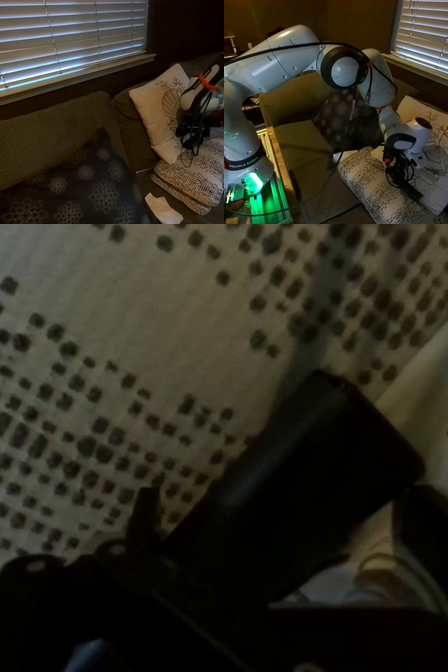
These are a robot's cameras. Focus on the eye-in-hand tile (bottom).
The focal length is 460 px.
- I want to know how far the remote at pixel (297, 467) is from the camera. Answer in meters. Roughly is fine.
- 0.14 m.
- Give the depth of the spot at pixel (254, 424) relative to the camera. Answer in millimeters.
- 154 mm.
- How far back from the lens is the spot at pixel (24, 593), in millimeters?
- 97 mm.
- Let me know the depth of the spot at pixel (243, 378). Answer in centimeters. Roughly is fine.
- 15 cm.
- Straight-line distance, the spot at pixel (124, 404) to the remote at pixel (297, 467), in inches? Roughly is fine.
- 2 in.
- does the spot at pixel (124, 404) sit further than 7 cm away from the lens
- Yes.
